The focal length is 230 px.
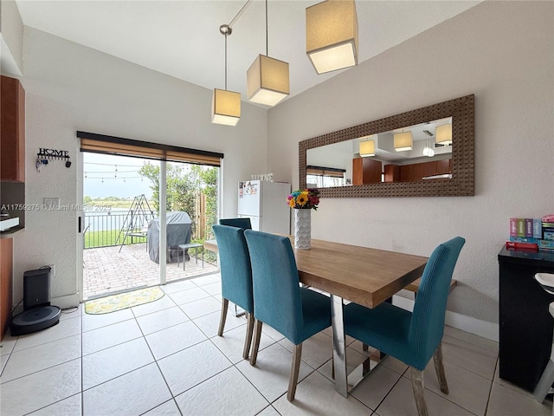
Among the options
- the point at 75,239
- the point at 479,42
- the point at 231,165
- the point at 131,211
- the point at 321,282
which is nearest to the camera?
the point at 321,282

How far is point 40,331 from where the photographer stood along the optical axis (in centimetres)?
216

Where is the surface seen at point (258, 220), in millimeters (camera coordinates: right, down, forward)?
(-288, 194, 3566)

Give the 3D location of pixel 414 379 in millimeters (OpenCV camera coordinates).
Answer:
(738, 919, 1241)

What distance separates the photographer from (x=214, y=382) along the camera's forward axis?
159 centimetres

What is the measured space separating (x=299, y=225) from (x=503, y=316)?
5.10 feet

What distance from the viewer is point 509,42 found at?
6.39 feet

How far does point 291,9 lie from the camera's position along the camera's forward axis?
6.95 ft

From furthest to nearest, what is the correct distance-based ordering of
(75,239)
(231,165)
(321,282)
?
(231,165)
(75,239)
(321,282)

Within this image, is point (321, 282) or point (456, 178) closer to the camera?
point (321, 282)

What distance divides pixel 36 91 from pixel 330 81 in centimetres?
346

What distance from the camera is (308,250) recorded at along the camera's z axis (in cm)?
206

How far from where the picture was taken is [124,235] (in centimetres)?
335

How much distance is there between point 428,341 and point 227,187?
336 cm

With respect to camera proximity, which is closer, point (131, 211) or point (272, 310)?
point (272, 310)

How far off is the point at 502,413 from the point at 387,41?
3.26 meters

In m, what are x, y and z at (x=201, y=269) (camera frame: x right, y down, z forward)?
(-1.27, 1.04, 3.87)

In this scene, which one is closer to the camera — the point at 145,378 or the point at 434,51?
the point at 145,378

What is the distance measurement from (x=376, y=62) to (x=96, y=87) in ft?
11.1

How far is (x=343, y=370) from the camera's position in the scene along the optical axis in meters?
1.47

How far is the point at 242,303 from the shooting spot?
1.92 meters

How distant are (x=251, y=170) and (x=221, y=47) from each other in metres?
1.99

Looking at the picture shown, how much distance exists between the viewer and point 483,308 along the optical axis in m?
2.11
